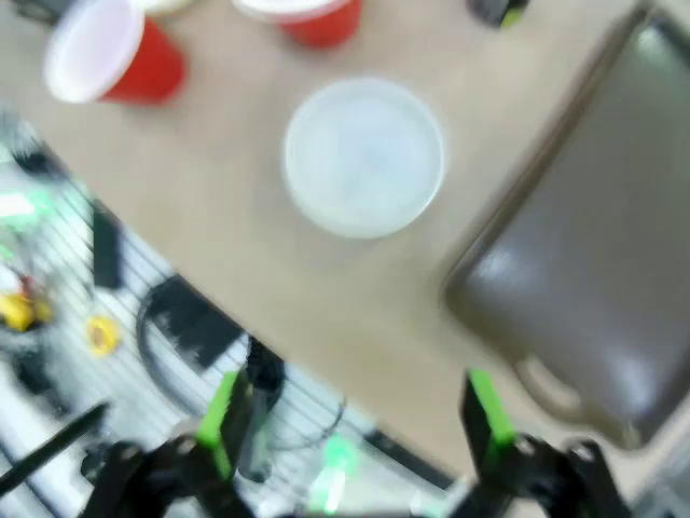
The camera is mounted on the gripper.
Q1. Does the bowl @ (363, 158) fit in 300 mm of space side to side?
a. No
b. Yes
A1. b

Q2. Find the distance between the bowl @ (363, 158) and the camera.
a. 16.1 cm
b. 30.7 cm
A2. b

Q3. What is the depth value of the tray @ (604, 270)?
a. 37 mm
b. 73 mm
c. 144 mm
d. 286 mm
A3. d

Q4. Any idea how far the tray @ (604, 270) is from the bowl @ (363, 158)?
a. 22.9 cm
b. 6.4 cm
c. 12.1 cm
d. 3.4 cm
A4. a

